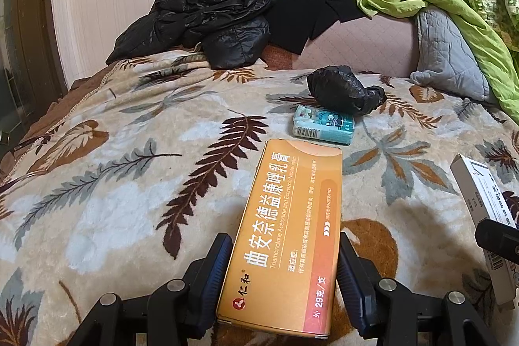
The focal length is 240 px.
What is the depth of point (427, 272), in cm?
15.2
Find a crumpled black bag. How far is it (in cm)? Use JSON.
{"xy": [342, 87], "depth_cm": 28.3}
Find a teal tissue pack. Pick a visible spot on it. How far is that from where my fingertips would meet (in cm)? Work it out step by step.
Where the fingertips would meet: pixel (281, 238), depth ≈ 13.1 cm
Teal tissue pack: pixel (322, 125), depth ≈ 29.3 cm
Forward = object depth − fingertip depth = 29.3 − 13.1 = 16.2 cm
Right of the fingertips ≈ 5.1 cm
Down from the fingertips ≈ -9.8 cm
Straight-line distance = √(forward² + right² + down²) = √(16.2² + 5.1² + (-9.8)²) = 19.6 cm
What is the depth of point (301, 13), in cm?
55.4
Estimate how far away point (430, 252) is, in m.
0.17
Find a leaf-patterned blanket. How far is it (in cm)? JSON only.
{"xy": [118, 158], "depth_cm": 24.3}
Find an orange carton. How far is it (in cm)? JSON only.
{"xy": [283, 240], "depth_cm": 10.2}
